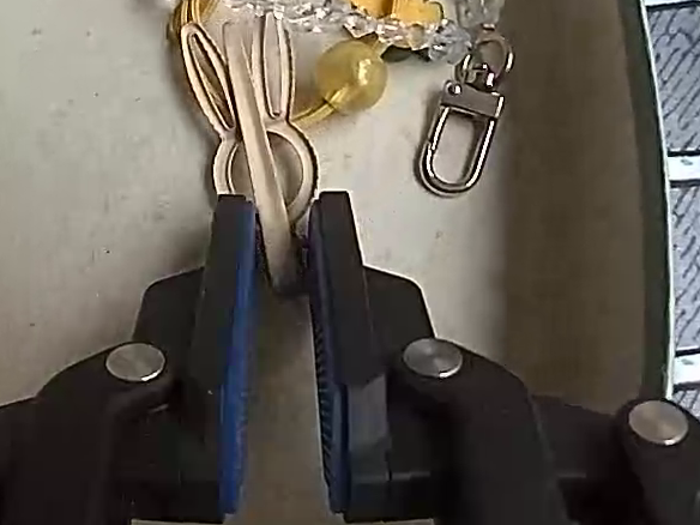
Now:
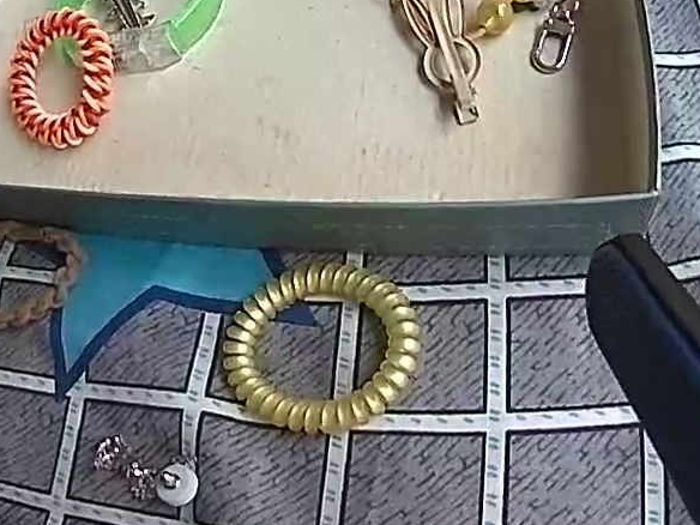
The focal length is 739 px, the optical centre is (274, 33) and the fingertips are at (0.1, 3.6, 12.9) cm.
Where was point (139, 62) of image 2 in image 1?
out of view
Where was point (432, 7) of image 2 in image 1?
[232, 57]
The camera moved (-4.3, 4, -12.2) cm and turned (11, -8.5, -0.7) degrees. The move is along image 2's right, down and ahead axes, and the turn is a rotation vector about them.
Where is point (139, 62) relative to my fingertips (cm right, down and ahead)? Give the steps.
Match in image 1: out of view, so can't triangulate
Depth: about 28.5 cm
Right of the camera = (x - centre x) * depth / focal length = (139 - 274) * 28.5 / 739 = -5.2 cm
Down from the camera = (y - centre y) * depth / focal length = (62 - 33) * 28.5 / 739 = 1.1 cm
From the fingertips = (right, down, depth) - fingertips = (-5.2, 1.1, 28.5) - (0.1, 3.6, 12.9) = (-5.3, -2.5, 15.6) cm
Between the fingers? no
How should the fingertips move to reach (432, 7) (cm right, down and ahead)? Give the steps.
Match in image 1: (232, 57)
Lens distortion: small
Corrected for the turn = (232, 57) rotated by (-11, 8.5, 0.7) degrees = (341, 202)
Disparity in y = 202 - 7 = 195 px
Pixels from centre = 202 - 33 = 169 px
Depth = (focal length * move down - pixels from centre * move ahead) / disparity = (739 * 4 - 169 * (-12.2)) / 195 = (2956 - (-2061.8)) / 195 = 5017.8 / 195 = 25.7 cm
Right of the camera = (x - centre x) * depth / focal length = (432 - 274) * 25.7 / 739 = 5.5 cm
Down from the camera = (y - centre y) * depth / focal length = (7 - 33) * 25.7 / 739 = -0.9 cm
From the fingertips = (right, down, depth) - fingertips = (5.5, -0.9, 25.7) - (0.1, 3.6, 12.9) = (5.4, -4.5, 12.8) cm
Between the fingers? no
